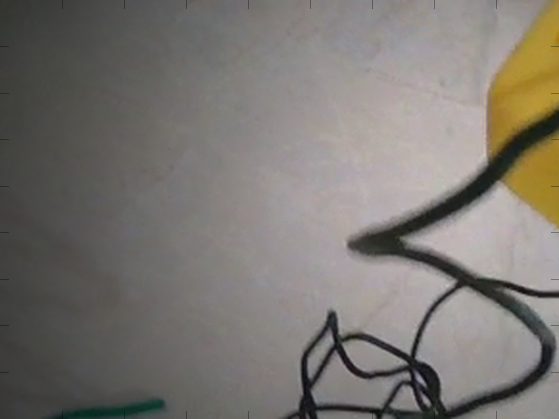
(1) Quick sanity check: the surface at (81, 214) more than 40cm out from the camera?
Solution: Nope.
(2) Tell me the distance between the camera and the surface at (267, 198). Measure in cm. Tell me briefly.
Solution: Approximately 24.7cm.
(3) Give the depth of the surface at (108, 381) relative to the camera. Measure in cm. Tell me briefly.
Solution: That's 22.5cm.
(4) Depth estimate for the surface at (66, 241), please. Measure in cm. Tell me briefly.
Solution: Its depth is about 23.7cm.
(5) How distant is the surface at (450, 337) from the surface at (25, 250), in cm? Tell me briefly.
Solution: Roughly 13.5cm.
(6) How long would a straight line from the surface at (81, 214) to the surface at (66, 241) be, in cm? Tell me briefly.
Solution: 1.0cm or so.
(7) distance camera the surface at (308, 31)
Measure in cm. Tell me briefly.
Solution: Roughly 26.8cm.
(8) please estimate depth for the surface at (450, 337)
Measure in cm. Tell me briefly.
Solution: It's about 23.7cm away.
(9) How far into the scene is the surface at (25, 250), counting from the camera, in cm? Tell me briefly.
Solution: 23.5cm or so.
